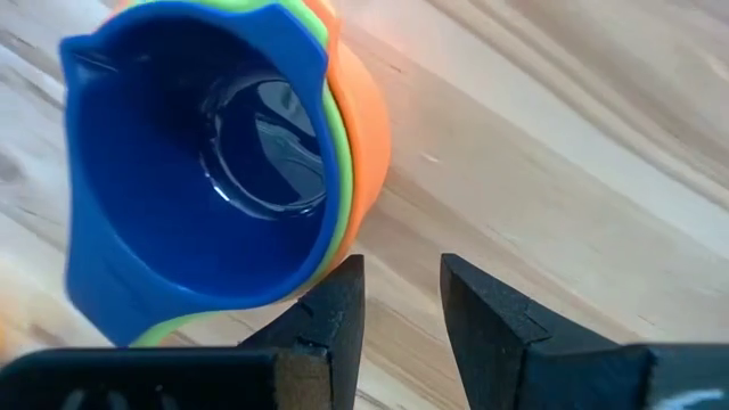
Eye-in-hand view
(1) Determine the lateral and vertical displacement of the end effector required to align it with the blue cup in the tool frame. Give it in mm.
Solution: left: 71 and up: 24
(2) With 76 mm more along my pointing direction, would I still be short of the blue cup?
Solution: No
